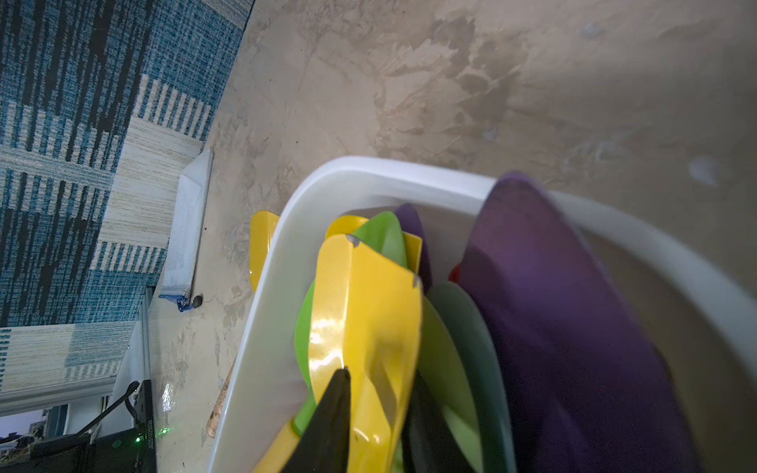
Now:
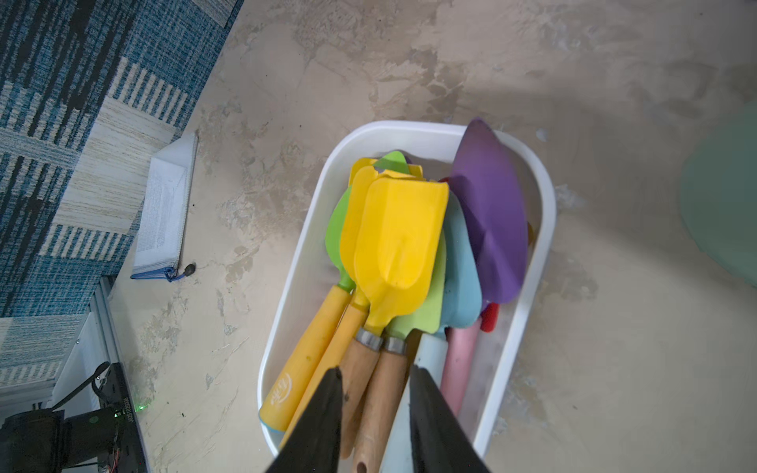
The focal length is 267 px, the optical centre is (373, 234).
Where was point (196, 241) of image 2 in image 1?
[204, 270]
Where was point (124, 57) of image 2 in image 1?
[145, 74]
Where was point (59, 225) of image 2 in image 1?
[104, 242]
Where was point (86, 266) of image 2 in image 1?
[131, 278]
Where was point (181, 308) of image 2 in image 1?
[190, 342]
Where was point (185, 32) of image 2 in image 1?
[202, 40]
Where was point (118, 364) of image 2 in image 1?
[149, 382]
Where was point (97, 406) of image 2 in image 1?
[131, 422]
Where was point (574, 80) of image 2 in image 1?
out of view
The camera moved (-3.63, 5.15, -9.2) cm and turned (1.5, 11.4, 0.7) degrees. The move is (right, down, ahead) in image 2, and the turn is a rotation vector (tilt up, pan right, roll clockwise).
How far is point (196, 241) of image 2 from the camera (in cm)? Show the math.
In image 1: (204, 270)
Lens distortion: small
Corrected for the turn = (204, 270) rotated by (-1.5, -11.4, -0.7) degrees = (117, 287)
Shift in x = 117 - 196 = -79 px
Pixels from centre = 117 - 373 = -256 px
Depth = (focal length * move right - pixels from centre * move ahead) / shift = (267 * (-3.63) - (-256) * (-9.2)) / (-79) = (-969.21 - 2355.2) / (-79) = -3324.41 / (-79) = 42.1 cm
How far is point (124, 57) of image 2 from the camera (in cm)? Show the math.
In image 1: (145, 74)
Lens distortion: small, but non-square pixels can throw off triangulation
Depth ≈ 45.8 cm
